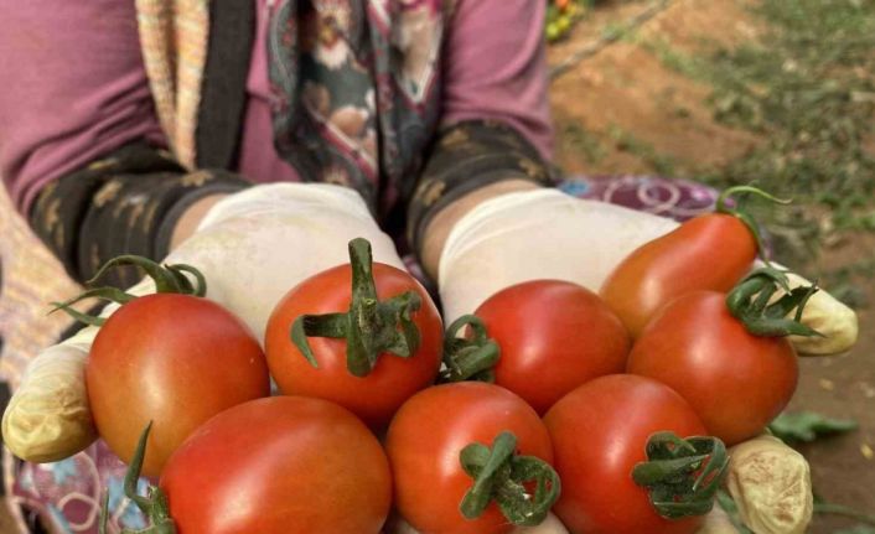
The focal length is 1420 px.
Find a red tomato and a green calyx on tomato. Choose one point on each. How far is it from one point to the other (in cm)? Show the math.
Red tomato: at (169, 372), depth ≈ 39.5 cm
Green calyx on tomato: at (122, 297), depth ≈ 42.7 cm
Gap across the image ≈ 2.9 cm
Depth gap = 42.7 - 39.5 = 3.2 cm
Distance = √(gap across the image² + depth gap²) = √(2.9² + 3.2²) = 4.3 cm
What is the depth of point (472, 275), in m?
0.526
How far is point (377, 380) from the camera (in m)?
0.392
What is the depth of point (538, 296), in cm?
43.0
